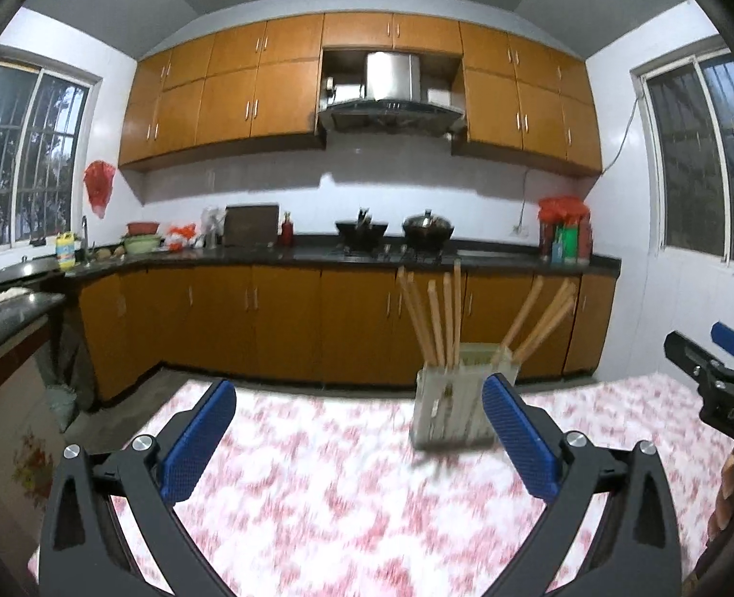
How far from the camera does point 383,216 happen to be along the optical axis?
6.574 ft

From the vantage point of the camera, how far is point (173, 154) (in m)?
1.610

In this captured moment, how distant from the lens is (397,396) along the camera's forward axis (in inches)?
64.80

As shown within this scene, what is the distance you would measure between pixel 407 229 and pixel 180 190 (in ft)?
6.000

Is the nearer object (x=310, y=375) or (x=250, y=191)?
(x=310, y=375)

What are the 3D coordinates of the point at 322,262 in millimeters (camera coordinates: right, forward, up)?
(-228, 1500, 182)

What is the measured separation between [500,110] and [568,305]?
1.785 m

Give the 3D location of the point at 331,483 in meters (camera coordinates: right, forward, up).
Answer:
(-0.043, 0.325, -0.236)

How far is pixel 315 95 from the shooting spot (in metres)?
1.465

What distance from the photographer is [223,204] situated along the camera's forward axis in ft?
6.502

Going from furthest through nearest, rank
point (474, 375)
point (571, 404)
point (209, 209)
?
1. point (209, 209)
2. point (571, 404)
3. point (474, 375)

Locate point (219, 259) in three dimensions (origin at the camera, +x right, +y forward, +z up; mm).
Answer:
(-819, 1497, 214)

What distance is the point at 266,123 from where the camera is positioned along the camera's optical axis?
150.6 cm

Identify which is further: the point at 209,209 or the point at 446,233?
the point at 209,209

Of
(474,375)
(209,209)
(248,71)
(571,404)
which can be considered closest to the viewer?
(474,375)

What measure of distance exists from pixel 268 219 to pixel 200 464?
208.4 cm

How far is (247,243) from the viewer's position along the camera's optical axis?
1.978m

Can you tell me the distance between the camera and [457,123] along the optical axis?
1578 mm

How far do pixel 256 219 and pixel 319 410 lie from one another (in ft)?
5.887

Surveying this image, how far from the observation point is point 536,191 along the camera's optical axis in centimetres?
194.7

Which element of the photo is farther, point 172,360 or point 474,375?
point 172,360

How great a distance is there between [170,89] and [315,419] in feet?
7.802

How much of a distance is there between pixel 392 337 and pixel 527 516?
4.422ft
